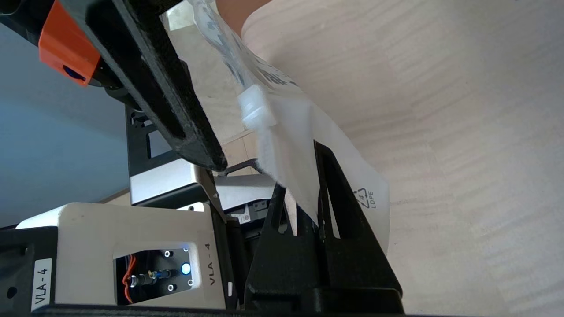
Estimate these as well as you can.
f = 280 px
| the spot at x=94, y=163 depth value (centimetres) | 108.6 |
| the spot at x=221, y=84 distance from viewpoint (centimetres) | 144.8 |
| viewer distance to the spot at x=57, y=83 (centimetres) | 78.7 |
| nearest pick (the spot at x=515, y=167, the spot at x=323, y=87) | spot at x=515, y=167 |
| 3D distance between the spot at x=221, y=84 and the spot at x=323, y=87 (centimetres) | 128.8 |
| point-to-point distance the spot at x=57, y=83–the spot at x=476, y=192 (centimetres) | 100.4 |
